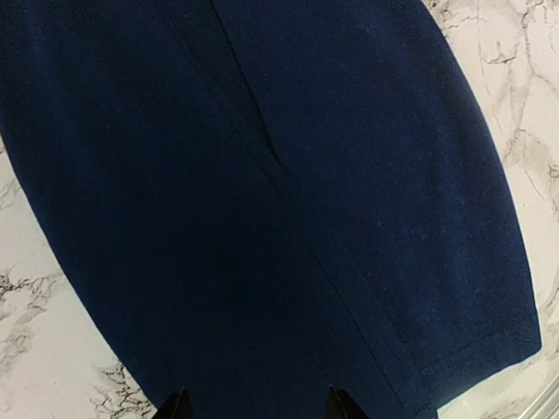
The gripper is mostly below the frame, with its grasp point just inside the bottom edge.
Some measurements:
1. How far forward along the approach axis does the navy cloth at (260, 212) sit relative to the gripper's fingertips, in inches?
2.5
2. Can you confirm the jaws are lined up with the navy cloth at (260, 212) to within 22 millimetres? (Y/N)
N.
